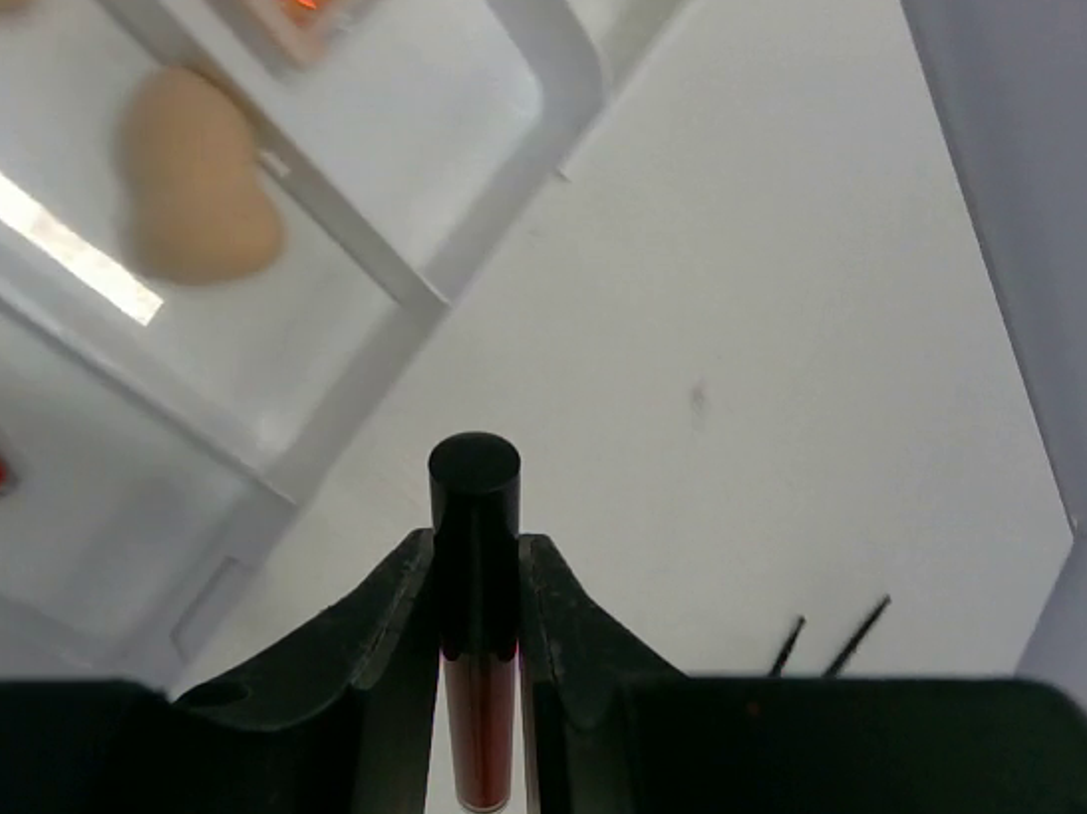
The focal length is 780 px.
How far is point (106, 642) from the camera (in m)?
0.238
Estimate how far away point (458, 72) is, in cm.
27.0
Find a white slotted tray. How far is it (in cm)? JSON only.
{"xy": [366, 274], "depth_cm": 26.6}
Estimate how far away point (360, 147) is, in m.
0.255
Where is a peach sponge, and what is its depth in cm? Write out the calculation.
Pixel: (193, 177)
Edge pixels: (149, 74), (221, 285)
Size in pixels = √((221 - 149)² + (285 - 74)²) = 223 px
Actual size ≈ 5.6 cm
Distance = focal length × actual size / size in pixels = 780 × 5.6 / 223 = 19.6 cm
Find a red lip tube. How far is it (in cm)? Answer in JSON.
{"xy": [477, 715], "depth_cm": 14.8}
